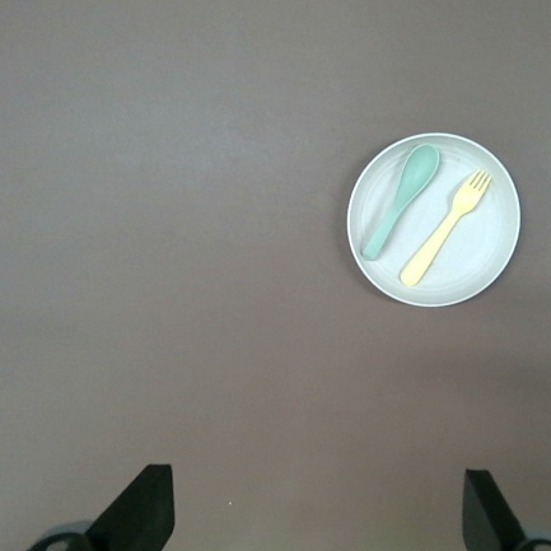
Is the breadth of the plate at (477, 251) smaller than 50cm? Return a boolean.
true
